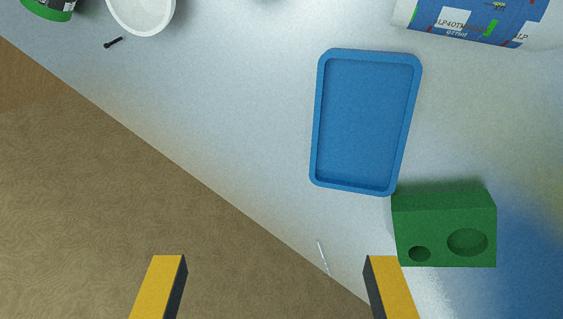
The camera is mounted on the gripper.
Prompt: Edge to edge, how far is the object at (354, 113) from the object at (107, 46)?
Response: ~24.8 cm.

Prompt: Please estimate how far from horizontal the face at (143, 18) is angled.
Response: ~60 deg.

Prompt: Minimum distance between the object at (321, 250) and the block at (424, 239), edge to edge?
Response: ~10.3 cm.

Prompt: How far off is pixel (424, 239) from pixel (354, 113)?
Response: ~16.5 cm.

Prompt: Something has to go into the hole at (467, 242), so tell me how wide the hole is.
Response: ~4.0 cm.

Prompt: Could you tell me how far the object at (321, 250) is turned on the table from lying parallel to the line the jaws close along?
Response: ~70 deg.

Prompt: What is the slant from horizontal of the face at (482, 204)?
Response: ~90 deg.

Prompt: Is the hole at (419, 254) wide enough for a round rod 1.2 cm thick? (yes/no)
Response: Yes.

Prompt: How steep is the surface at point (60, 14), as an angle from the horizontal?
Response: ~76 deg.

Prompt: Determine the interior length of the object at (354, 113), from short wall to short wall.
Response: ~14.6 cm.

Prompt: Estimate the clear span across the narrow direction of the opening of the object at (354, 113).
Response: ~8.7 cm.

